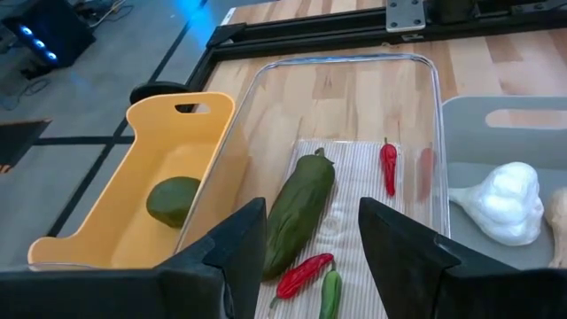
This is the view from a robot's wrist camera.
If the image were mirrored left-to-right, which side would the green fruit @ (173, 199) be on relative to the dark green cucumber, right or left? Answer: right
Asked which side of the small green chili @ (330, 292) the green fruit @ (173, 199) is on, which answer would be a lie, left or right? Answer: right
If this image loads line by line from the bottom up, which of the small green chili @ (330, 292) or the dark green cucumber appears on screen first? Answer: the small green chili
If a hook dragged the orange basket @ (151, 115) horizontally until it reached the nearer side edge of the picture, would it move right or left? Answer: left
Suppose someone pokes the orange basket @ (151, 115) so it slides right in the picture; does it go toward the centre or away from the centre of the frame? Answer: toward the centre
